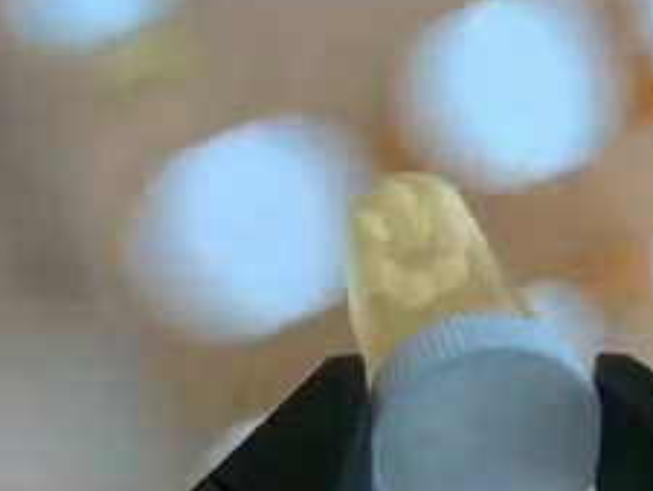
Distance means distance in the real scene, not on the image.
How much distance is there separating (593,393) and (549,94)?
0.129 meters

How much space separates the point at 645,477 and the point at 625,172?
0.701 ft

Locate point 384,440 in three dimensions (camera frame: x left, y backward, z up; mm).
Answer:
(-6, -94, -20)

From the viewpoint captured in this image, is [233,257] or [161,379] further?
[161,379]

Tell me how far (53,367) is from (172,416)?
4.1cm

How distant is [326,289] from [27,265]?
144mm

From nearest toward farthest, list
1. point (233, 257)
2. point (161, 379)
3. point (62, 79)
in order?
point (233, 257), point (62, 79), point (161, 379)

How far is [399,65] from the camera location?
0.278 meters

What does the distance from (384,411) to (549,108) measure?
0.135m

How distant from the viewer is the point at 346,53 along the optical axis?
27.8 cm

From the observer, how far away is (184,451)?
310 millimetres

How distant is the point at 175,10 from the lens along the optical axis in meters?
0.275

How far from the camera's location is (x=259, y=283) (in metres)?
0.204

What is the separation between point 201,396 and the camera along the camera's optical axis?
26.8cm

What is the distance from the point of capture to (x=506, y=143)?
211 mm

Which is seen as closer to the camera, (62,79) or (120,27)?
(120,27)

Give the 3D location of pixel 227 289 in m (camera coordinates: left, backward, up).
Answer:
(0.020, -0.203, -0.009)

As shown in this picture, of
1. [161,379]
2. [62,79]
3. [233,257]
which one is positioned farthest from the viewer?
[161,379]

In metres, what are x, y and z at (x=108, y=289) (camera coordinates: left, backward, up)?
(0.070, -0.313, -0.014)

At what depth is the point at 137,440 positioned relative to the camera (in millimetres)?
310

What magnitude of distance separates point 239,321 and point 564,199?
122mm

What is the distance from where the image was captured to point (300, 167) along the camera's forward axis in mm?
206
